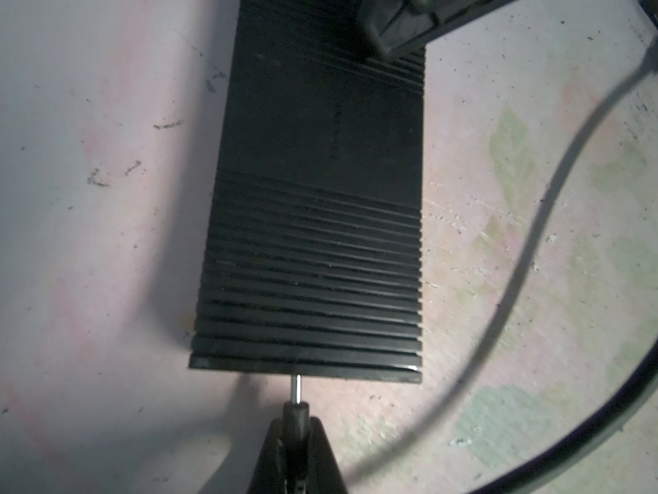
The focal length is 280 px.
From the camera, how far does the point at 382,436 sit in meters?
0.106

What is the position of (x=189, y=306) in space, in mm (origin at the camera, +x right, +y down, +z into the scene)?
(-49, 19, 90)

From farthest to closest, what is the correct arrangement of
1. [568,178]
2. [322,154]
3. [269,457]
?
1. [568,178]
2. [322,154]
3. [269,457]

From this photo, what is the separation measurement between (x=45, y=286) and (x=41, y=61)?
7.3 centimetres

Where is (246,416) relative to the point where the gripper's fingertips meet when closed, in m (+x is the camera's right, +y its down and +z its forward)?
(-0.016, -0.003, 0.001)

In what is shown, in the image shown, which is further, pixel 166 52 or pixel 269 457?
pixel 166 52

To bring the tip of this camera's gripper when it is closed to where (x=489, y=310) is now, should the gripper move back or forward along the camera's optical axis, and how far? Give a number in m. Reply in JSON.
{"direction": "forward", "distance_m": 0.046}

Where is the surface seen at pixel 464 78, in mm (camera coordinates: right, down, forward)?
(65, -77, 154)

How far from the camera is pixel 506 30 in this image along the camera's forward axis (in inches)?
6.72

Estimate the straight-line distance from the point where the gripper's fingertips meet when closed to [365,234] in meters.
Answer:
0.066

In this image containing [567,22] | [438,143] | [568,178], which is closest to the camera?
[438,143]

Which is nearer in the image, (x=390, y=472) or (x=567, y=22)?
(x=390, y=472)

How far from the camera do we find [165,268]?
0.089 m

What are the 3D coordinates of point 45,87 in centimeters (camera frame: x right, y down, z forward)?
(-9.7, -5.2, 8.7)

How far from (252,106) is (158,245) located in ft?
0.177

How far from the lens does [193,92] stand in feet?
0.341

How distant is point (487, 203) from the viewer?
14.5 cm

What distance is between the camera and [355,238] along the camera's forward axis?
0.304 ft

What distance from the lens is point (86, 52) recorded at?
93 mm

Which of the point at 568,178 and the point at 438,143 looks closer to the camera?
the point at 438,143

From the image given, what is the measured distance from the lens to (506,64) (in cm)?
16.6

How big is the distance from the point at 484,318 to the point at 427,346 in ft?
0.105

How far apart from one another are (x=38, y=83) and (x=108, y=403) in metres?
0.103

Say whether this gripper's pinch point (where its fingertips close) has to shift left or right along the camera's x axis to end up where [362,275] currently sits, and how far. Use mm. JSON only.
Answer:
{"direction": "right", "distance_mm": 23}

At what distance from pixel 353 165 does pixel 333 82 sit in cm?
2.8

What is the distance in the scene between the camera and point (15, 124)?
82mm
